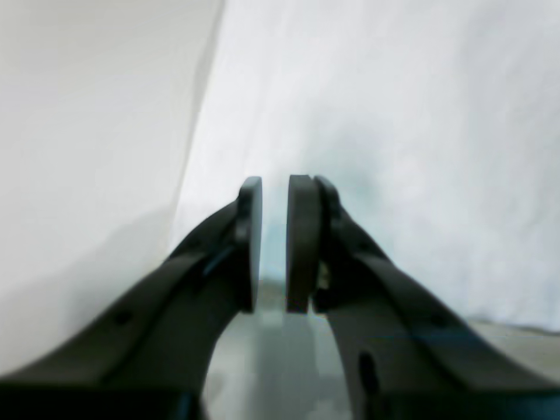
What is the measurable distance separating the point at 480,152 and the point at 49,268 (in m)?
0.282

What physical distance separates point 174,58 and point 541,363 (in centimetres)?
36.1

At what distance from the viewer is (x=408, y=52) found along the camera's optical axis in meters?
0.225

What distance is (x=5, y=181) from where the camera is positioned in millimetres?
128

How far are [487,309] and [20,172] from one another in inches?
11.70

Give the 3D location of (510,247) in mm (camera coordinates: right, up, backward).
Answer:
(186, -30, -249)

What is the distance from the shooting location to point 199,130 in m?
0.160

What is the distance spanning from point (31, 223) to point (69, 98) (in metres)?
0.056

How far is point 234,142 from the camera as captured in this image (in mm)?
167

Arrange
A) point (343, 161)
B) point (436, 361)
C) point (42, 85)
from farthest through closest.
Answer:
1. point (343, 161)
2. point (42, 85)
3. point (436, 361)

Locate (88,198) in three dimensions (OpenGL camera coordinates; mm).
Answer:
(-82, 5, -138)

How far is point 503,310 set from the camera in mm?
242

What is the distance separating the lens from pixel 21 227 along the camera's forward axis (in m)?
0.127

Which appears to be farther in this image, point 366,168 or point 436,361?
point 366,168

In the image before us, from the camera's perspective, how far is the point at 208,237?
0.287 feet

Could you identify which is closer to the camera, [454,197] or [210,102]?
[210,102]

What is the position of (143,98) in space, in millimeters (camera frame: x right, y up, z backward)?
(-65, 53, -153)

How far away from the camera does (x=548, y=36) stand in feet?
0.989

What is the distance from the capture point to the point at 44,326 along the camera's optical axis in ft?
0.414

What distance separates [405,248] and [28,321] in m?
0.200

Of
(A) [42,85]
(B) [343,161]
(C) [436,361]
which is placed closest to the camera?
(C) [436,361]

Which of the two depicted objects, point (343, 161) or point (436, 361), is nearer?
point (436, 361)

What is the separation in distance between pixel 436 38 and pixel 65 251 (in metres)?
0.276
